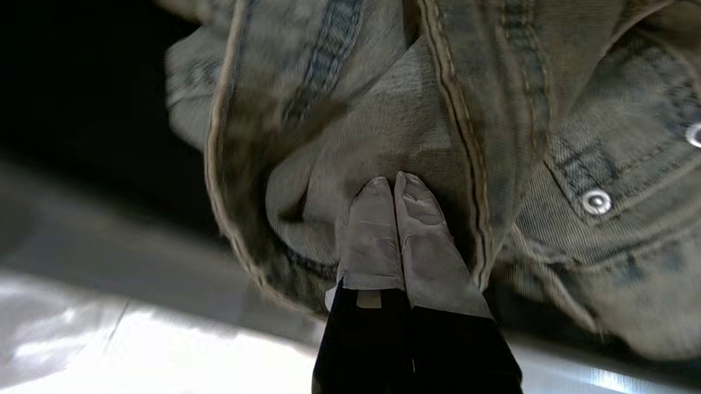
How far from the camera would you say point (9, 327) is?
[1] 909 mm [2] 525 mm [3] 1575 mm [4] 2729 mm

2

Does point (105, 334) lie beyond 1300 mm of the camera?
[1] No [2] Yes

1

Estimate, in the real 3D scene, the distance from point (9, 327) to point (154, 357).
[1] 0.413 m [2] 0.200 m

2

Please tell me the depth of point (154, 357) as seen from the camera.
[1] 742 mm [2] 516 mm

2

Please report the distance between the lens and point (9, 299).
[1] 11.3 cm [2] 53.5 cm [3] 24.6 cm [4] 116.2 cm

2

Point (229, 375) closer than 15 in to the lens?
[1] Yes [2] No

2

